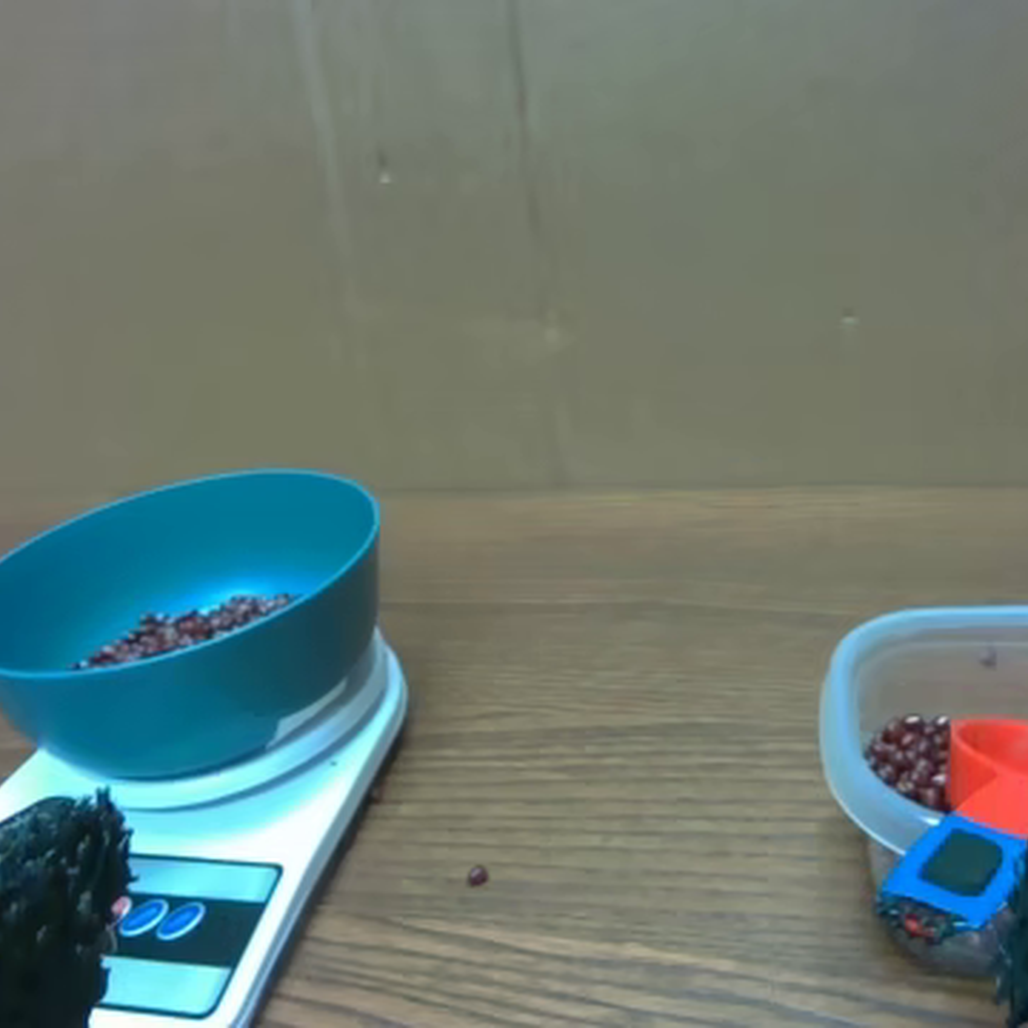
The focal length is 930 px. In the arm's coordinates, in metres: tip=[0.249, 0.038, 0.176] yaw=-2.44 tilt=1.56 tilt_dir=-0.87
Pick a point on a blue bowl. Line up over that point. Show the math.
Blue bowl: at (264, 532)
Going straight down, the gripper lands: below the image
Gap right in the image ≈ -0.166 m
Gap up in the image ≈ 0.334 m
Image right, in the arm's axes = (cos(yaw), sin(yaw)) = (cos(-2.44), sin(-2.44)) = (-0.764, -0.645)
Image up, in the arm's axes = (-sin(yaw), cos(yaw)) = (0.645, -0.764)
Move = gap right × image right + gap up × image up = -0.166 × (-0.764, -0.645) + 0.334 × (0.645, -0.764) = (0.342, -0.148) m
Target = tip + move = (0.249, 0.038) + (0.342, -0.148) = (0.591, -0.110) m
Distance to move = √(0.342² + (-0.148)²) = 0.373 m
Lined up before the move (within 0.02 m)? 0.373 ≥ 0.02, so no
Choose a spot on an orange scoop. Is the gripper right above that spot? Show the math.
Orange scoop: at (1006, 789)
Going straight down, the gripper lands: below the image
Gap right in the image ≈ 0.113 m
Gap up in the image ≈ 0.139 m
Image right, in the arm's axes = (cos(yaw), sin(yaw)) = (cos(-2.44), sin(-2.44)) = (-0.764, -0.645)
Image up, in the arm's axes = (-sin(yaw), cos(yaw)) = (0.645, -0.764)
Move = gap right × image right + gap up × image up = 0.113 × (-0.764, -0.645) + 0.139 × (0.645, -0.764) = (0.003, -0.179) m
Target = tip + move = (0.249, 0.038) + (0.003, -0.179) = (0.252, -0.141) m
Distance to move = √(0.003² + (-0.179)²) = 0.179 m
Lined up (within 0.02 m)? 0.179 ≥ 0.02, so no
